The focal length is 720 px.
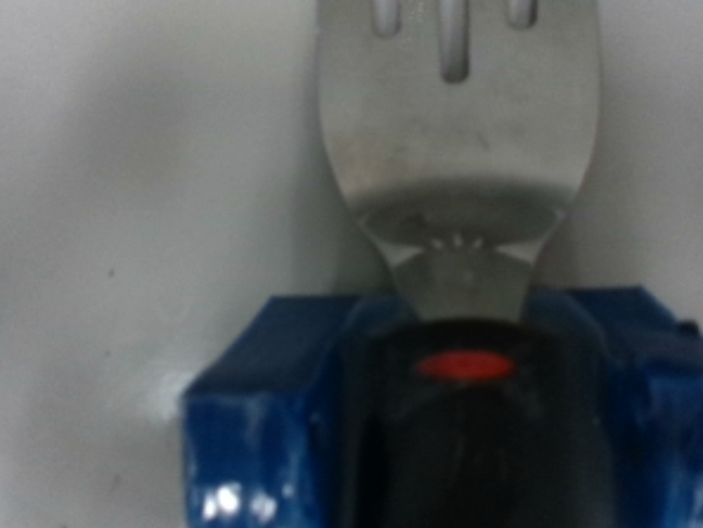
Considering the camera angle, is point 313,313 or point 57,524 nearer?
point 313,313

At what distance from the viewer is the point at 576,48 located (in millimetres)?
107

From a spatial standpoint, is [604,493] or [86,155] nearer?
[604,493]

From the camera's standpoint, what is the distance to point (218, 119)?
11.5cm

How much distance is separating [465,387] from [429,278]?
23mm

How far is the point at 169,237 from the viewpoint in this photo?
0.372ft

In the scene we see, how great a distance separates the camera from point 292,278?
0.110 meters

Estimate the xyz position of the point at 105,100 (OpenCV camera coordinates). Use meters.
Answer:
(-0.039, -0.026, 0.118)

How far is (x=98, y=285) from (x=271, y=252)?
0.027 metres

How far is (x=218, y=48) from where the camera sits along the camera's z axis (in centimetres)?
11.6

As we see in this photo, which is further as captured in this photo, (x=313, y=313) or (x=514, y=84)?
(x=514, y=84)

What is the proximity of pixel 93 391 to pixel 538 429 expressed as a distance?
0.073 meters

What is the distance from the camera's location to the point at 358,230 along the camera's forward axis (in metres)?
0.110

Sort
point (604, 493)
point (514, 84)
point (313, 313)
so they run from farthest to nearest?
point (514, 84)
point (313, 313)
point (604, 493)

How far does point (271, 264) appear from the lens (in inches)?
4.37

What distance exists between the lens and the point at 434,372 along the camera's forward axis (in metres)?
0.072

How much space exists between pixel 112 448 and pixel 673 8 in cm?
10.7

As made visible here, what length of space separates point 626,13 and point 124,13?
0.079 metres

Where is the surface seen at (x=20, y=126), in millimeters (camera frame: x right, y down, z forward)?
(-53, -22, 119)

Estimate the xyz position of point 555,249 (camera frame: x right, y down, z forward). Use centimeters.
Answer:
(3.0, -0.2, 10.6)

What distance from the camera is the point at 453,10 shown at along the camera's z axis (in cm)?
11.1

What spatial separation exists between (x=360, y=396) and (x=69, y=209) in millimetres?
66

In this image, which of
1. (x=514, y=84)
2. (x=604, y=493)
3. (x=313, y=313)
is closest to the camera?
(x=604, y=493)
